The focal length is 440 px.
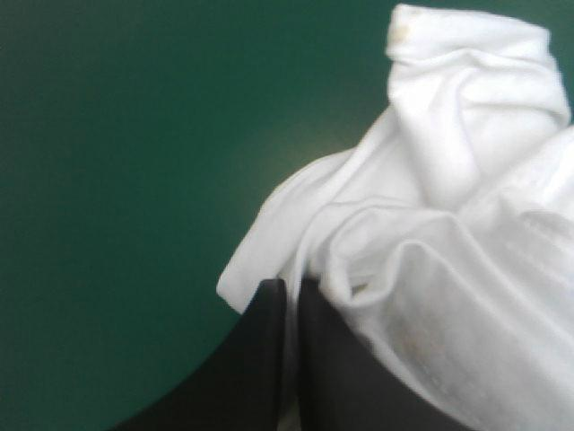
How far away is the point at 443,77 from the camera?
12.6cm

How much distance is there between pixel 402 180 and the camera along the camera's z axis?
0.422ft

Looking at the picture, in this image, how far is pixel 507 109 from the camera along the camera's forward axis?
12.6 centimetres

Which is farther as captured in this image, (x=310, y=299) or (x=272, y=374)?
(x=310, y=299)

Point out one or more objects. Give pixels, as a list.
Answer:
- T-shirt (448, 225)

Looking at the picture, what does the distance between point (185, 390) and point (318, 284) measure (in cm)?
5.1

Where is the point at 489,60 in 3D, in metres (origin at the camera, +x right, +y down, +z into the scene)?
(0.057, -0.037, 0.125)

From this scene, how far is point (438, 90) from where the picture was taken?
126mm

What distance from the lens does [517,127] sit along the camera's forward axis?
123mm

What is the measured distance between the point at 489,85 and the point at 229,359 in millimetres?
101

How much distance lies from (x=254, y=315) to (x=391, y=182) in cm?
5.8

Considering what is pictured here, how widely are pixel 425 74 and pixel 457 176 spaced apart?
3.1 cm

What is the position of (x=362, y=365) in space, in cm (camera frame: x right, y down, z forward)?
(1.4, 3.0, 7.9)

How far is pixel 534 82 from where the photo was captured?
124 mm

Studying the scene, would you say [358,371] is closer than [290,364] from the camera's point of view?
Yes

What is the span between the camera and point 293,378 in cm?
11.1

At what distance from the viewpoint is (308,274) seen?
0.400 feet

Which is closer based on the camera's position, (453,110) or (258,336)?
(258,336)
